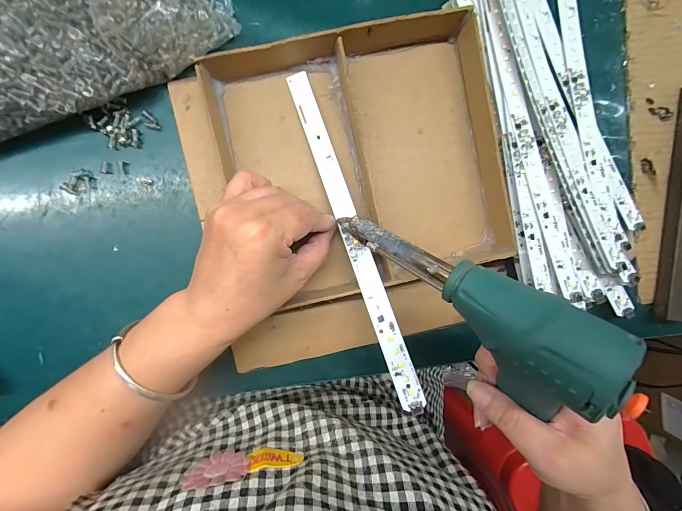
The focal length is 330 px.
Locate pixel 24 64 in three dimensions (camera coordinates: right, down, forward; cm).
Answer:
(-22.2, -13.4, 23.0)

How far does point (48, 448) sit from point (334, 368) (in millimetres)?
204

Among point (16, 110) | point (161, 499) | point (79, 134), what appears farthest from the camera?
point (79, 134)

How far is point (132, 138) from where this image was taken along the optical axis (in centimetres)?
27.7

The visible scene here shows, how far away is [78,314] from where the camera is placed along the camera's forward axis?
11.10 inches

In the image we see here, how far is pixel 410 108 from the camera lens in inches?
11.34

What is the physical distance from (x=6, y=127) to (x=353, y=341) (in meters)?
0.33

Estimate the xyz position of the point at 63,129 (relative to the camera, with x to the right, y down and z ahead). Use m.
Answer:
(-0.235, -0.107, 0.277)

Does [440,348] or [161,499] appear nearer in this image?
[161,499]

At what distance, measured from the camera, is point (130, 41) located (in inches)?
9.90

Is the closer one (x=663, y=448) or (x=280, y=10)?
(x=280, y=10)

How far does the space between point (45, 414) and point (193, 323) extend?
115mm

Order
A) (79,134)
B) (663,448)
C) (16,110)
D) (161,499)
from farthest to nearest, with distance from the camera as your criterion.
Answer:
(663,448) → (79,134) → (16,110) → (161,499)

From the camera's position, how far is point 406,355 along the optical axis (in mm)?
241

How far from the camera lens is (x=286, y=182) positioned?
287 mm

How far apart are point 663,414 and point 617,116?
3.685 feet

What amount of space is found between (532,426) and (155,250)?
12.16 inches

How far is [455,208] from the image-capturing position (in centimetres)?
29.6

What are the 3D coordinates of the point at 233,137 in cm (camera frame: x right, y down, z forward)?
(-9.2, -10.2, 28.1)

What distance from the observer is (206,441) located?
241 millimetres

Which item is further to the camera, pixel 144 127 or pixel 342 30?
pixel 144 127

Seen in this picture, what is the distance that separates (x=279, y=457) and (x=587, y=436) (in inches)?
7.29

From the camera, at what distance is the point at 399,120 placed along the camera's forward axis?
0.29 metres
